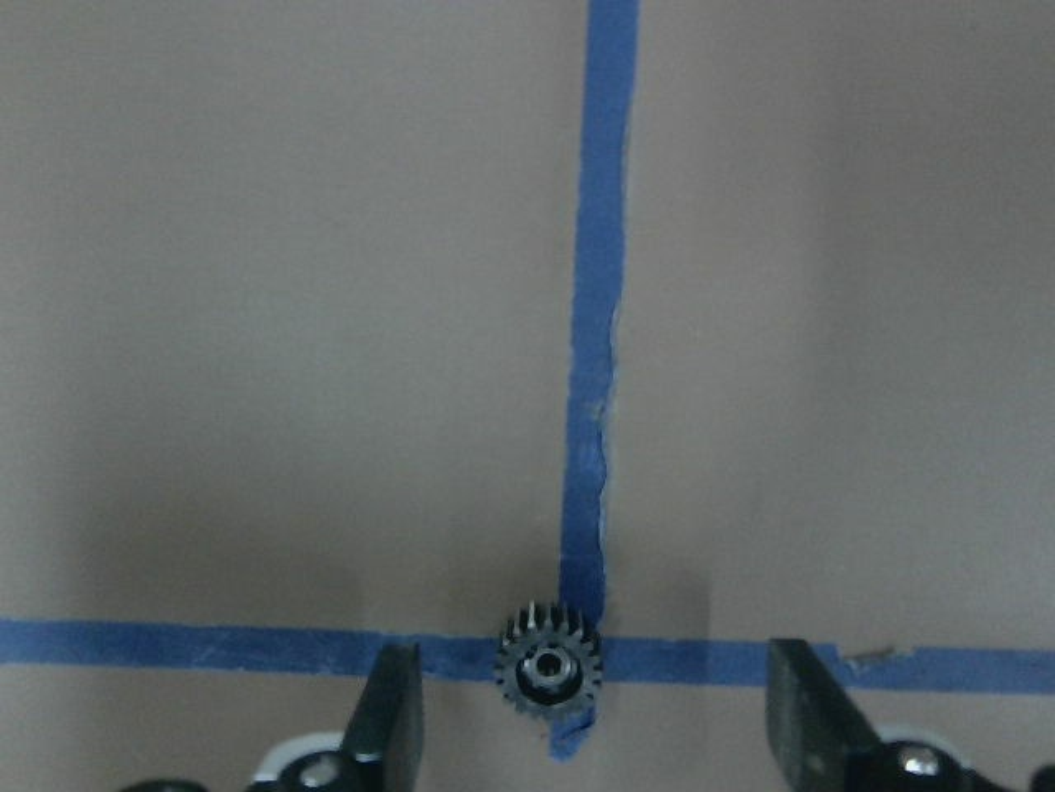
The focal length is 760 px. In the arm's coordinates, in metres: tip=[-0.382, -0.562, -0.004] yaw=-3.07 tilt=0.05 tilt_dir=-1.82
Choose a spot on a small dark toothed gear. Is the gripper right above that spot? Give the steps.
Small dark toothed gear: at (548, 664)
Spot straight below the gripper: (591, 673)
Gap right in the picture ≈ -0.009 m
Gap up in the picture ≈ 0.004 m
Picture right, in the arm's axes = (cos(yaw), sin(yaw)) = (cos(-3.07), sin(-3.07)) = (-0.997, -0.072)
Picture up, in the arm's axes = (-sin(yaw), cos(yaw)) = (0.072, -0.997)
Move = gap right × picture right + gap up × picture up = -0.009 × (-0.997, -0.072) + 0.004 × (0.072, -0.997) = (0.009, -0.003) m
Target = tip + move = (-0.382, -0.562) + (0.009, -0.003) = (-0.373, -0.565) m
Distance to move = √(0.009² + (-0.003)²) = 0.009 m
Lined up (within 0.02 m)? 0.009 < 0.02, so yes
